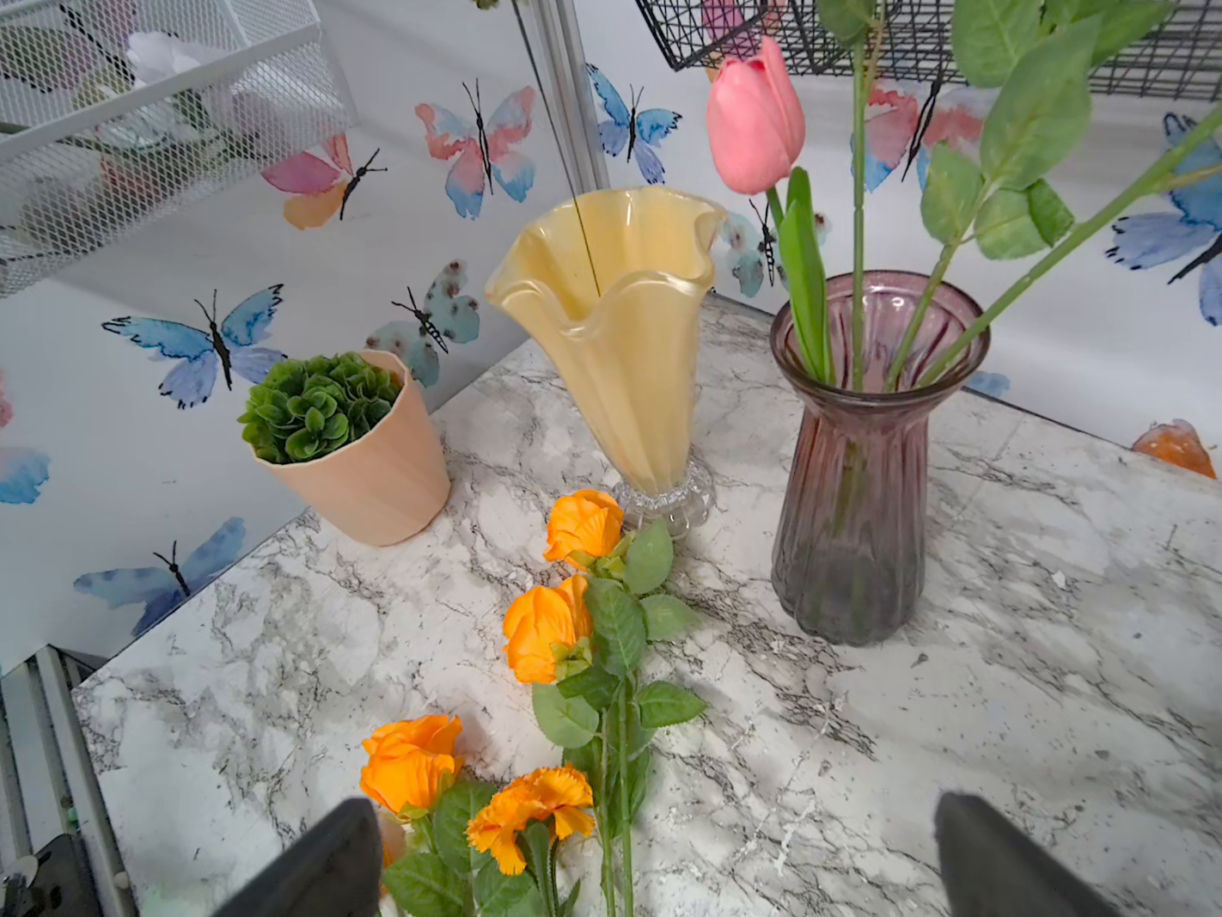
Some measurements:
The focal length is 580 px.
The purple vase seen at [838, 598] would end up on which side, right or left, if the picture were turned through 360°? Right.
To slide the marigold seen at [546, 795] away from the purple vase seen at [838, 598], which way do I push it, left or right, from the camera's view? Left.
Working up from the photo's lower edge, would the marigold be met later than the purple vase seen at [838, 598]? No.
